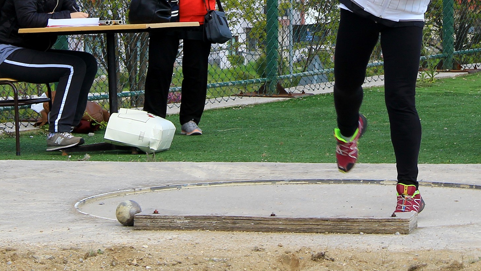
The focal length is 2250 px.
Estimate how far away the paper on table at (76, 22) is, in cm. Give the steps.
Opposite edges: (47, 23), (99, 21)
Actual size ≈ 34.4 cm
Apparent size = √((99 - 47)² + (23 - 21)²) = 52 px
Depth = focal length × actual size / apparent size = 2250 × 34.4 / 52 = 1488.5 cm
